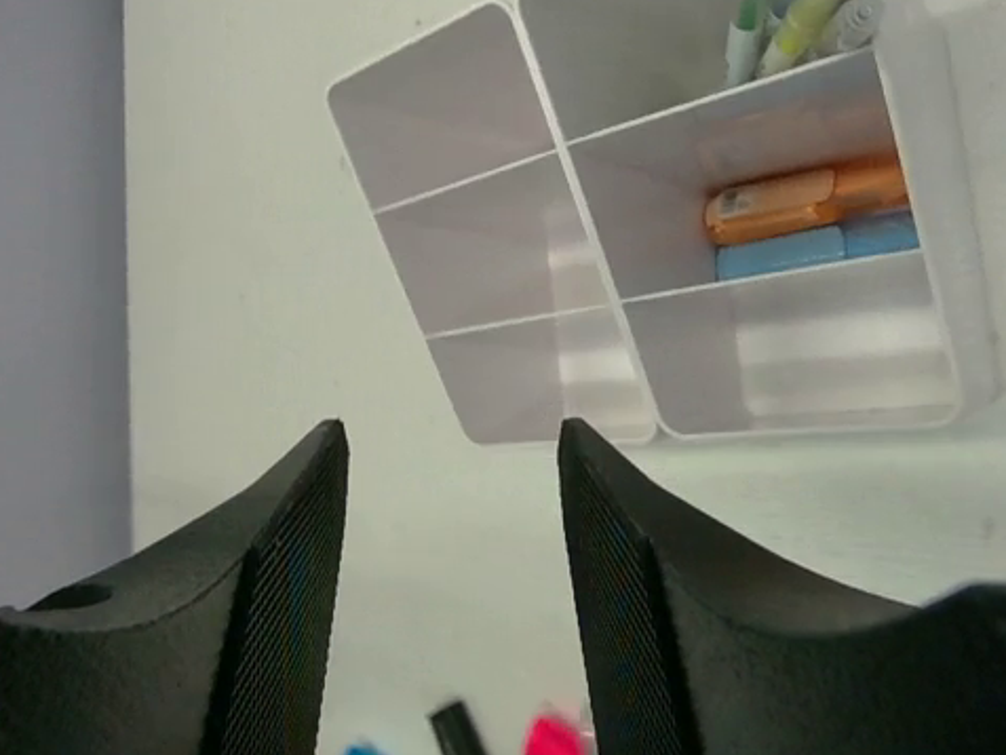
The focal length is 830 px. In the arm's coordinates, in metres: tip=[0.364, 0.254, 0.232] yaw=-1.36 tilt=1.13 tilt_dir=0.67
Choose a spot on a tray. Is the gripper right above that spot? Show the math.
Tray: pixel (956, 254)
Where the gripper would land: (855, 394)
Gap right in the image: about 0.046 m
Gap up in the image: about 0.043 m
Image right, in the arm's axes = (cos(yaw), sin(yaw)) = (cos(-1.36), sin(-1.36)) = (0.209, -0.978)
Image up, in the arm's axes = (-sin(yaw), cos(yaw)) = (0.978, 0.209)
Move = gap right * image right + gap up * image up = 0.046 * (0.209, -0.978) + 0.043 * (0.978, 0.209) = (0.052, -0.036) m
Goal = tip + move = (0.364, 0.254) + (0.052, -0.036) = (0.416, 0.218) m
Distance to move = sqrt(0.052^2 + (-0.036)^2) = 0.063 m
Lined up (within 0.02 m)? 0.063 >= 0.02, so no
